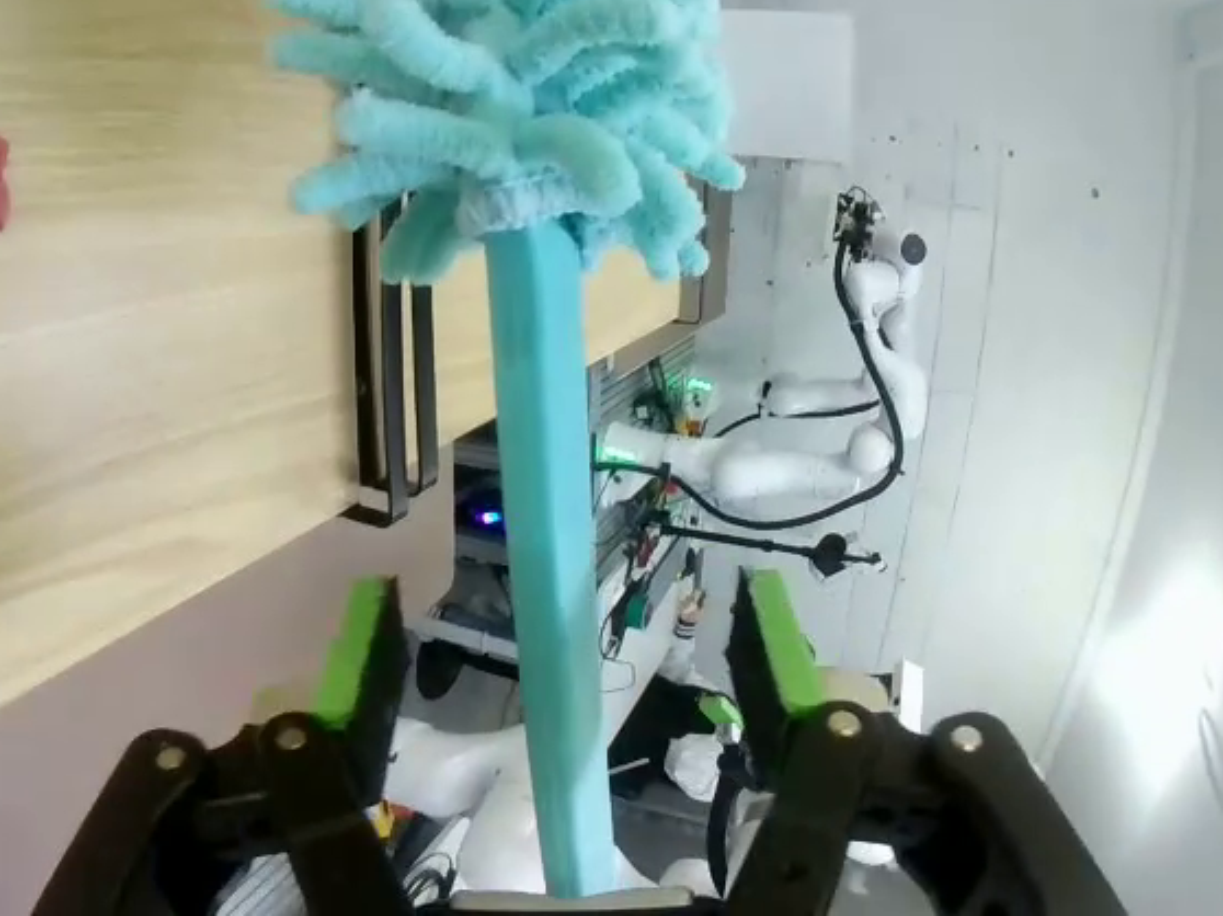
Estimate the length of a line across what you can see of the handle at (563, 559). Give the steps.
Physical span ≈ 1.4 cm
Endpoints: (508, 563), (596, 558)
Span in pixels = √((596 - 508)² + (563 - 558)²) = 88 px
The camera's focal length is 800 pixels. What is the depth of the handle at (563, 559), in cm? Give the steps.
Distance = focal length × physical span / span in pixels = 800 × 1.4 / 88 = 12.7 cm
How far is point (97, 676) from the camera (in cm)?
53.0
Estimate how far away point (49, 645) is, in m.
0.16
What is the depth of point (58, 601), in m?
0.16
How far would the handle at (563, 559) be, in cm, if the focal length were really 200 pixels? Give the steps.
Distance = focal length × physical span / span in pixels = 200 × 1.4 / 88 = 3.2 cm
